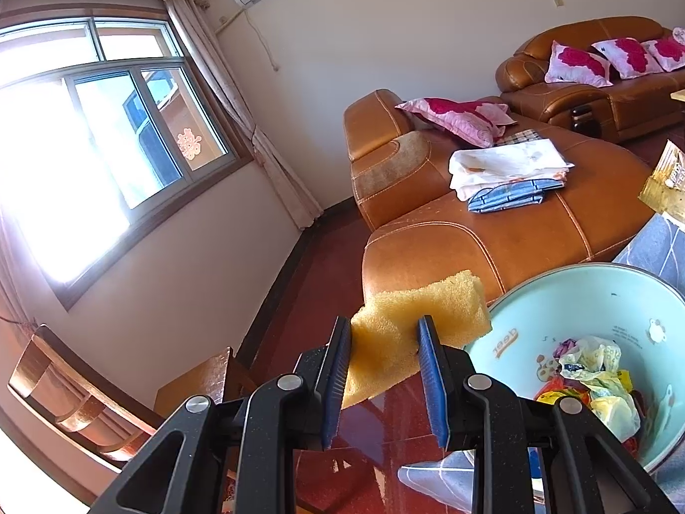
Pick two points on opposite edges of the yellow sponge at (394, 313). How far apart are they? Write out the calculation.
Actual span ~ 3.0 cm
Edges: (382, 292), (416, 353)
Apparent span = sqrt((416 - 382)**2 + (353 - 292)**2) = 70 px
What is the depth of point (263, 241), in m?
2.032
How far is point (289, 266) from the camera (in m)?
2.188
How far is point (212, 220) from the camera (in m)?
1.613
